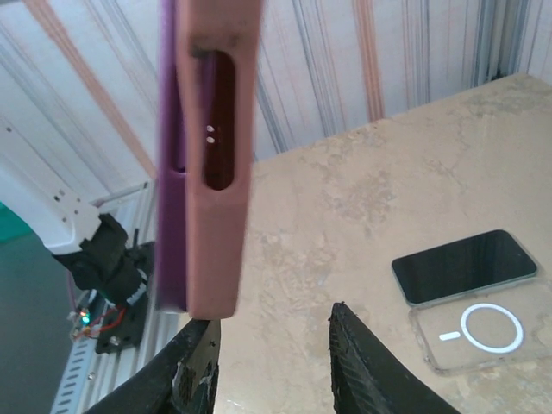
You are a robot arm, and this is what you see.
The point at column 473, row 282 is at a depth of 0.387 metres.
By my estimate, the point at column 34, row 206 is 0.391 metres from the camera.
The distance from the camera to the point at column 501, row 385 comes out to 0.318 metres.
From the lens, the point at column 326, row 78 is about 0.691 metres away.
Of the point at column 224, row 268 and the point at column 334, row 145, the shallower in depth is the point at column 224, row 268.
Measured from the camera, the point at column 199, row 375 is 0.077 metres away.
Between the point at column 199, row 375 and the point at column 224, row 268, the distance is 0.030 metres.
